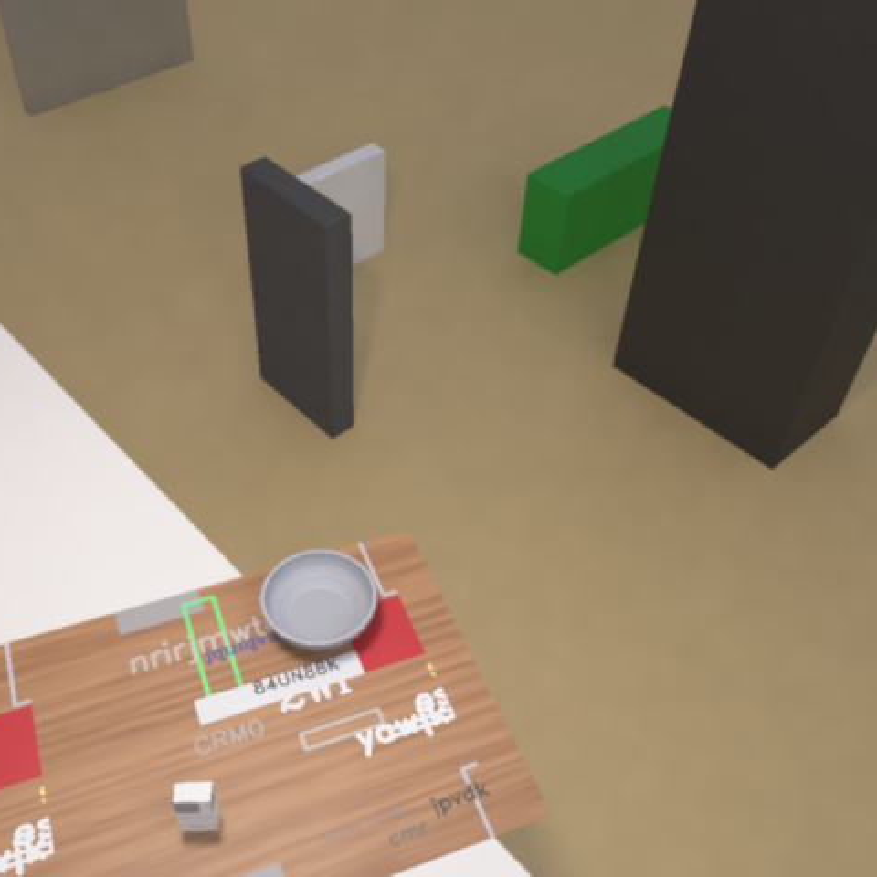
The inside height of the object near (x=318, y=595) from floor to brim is 2.9cm.
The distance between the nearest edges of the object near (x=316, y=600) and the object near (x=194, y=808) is 15.5cm.
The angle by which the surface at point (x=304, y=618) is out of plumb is 90 deg.
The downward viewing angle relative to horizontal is 45 deg.
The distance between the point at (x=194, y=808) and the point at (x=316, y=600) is 24.7cm.
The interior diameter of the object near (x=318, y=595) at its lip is 10.2cm.
